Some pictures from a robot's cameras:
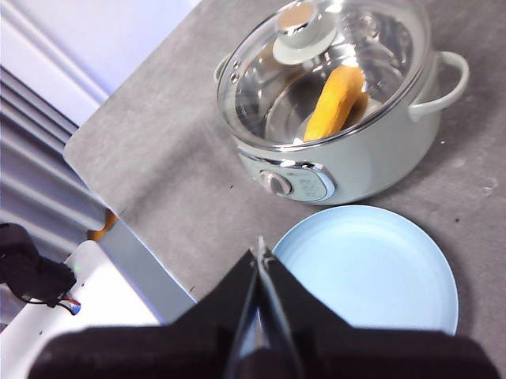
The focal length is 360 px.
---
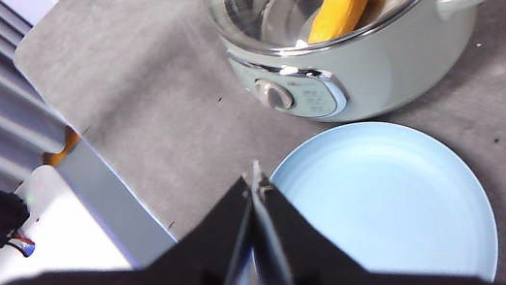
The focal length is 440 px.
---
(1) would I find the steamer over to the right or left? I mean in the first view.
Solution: Right
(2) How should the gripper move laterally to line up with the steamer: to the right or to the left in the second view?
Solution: Right
